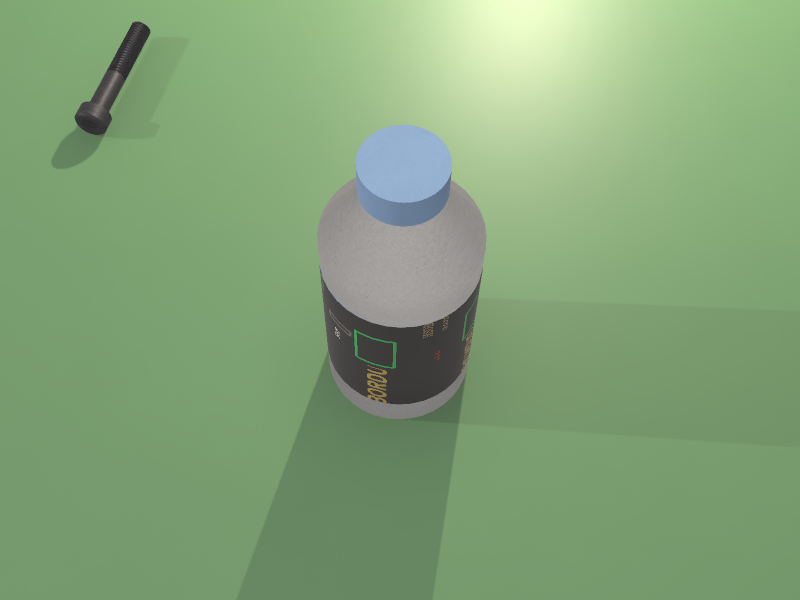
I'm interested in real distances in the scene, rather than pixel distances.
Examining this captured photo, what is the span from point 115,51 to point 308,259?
15.7cm

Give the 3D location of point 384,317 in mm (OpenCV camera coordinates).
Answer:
(-5, 6, 355)

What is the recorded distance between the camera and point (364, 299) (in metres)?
0.35

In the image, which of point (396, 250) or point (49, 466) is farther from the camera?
point (49, 466)

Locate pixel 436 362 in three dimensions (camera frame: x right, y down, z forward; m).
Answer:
(0.014, 0.023, 0.391)

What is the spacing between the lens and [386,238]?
33.7cm

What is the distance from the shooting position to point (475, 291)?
371mm

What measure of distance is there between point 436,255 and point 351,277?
29 mm

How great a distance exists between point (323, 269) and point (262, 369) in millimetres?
93

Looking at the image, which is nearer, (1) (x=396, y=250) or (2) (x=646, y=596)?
(1) (x=396, y=250)

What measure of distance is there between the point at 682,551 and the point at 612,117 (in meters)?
0.21

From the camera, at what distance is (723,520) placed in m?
0.41

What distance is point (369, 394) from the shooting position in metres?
0.41

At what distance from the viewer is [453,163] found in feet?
1.62

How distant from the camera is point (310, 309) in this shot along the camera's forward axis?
1.490ft

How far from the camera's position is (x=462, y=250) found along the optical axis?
349 millimetres

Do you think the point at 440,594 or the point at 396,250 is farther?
the point at 440,594
